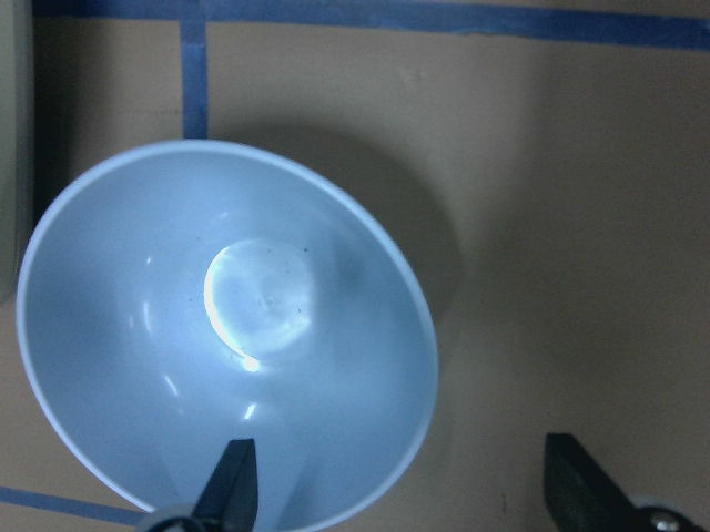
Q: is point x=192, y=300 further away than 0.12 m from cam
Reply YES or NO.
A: YES
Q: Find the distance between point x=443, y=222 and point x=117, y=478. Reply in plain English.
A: In the real scene, point x=443, y=222 and point x=117, y=478 are separated by 0.153 m, point to point.
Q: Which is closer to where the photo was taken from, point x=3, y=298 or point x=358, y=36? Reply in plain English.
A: For point x=3, y=298 versus point x=358, y=36, closer to the camera is point x=358, y=36.
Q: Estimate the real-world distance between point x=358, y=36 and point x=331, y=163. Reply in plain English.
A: The straight-line distance between point x=358, y=36 and point x=331, y=163 is 0.046 m.
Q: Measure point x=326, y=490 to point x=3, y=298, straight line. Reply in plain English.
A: The 3D distance between point x=326, y=490 and point x=3, y=298 comes to 0.153 m.
